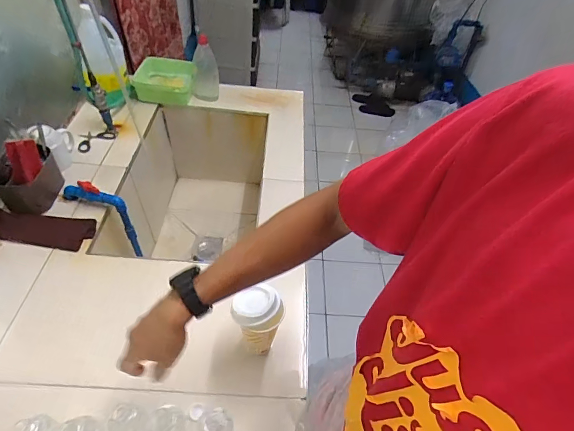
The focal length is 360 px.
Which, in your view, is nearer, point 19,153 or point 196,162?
point 19,153

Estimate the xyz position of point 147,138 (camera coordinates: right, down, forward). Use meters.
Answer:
(-0.537, -0.297, 1.391)

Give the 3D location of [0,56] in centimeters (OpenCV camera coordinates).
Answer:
(-72.2, -40.0, 90.9)

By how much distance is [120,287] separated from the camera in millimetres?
846

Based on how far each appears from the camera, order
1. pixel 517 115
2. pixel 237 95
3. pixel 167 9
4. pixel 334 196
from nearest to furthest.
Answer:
pixel 517 115
pixel 334 196
pixel 237 95
pixel 167 9

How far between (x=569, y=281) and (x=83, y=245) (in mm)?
943

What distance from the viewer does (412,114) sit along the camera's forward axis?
6.651 ft

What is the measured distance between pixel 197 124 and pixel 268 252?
1.04m

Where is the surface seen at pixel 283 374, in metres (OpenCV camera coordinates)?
(-0.007, 0.321, 0.727)

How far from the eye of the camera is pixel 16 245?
85.6cm

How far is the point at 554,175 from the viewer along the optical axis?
0.732 ft

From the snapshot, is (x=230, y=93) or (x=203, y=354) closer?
(x=203, y=354)

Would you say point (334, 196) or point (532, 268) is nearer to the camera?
point (532, 268)

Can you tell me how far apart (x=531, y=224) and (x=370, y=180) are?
180 millimetres

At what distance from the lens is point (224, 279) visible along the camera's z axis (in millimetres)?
470

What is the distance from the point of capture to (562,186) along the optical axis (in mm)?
218

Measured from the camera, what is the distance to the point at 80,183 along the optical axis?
92.1 centimetres

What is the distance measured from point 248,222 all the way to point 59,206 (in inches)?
27.17

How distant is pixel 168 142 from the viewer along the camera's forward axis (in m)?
1.44

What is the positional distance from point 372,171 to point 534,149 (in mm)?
173

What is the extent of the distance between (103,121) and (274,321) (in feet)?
2.96

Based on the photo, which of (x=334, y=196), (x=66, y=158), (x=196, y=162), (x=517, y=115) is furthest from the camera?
(x=196, y=162)

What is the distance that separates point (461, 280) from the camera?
26.6cm
